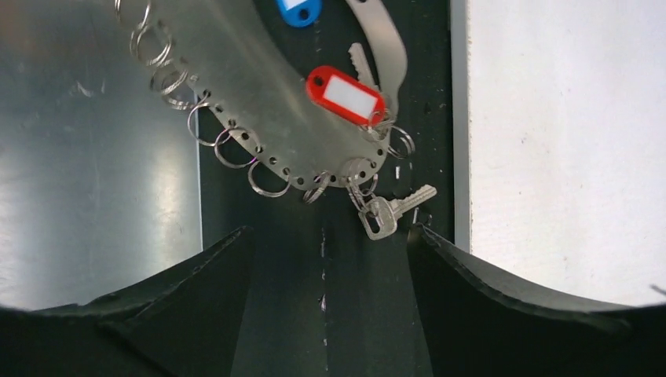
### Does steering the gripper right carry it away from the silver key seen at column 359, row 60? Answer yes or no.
no

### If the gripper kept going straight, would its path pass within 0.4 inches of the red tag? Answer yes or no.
no

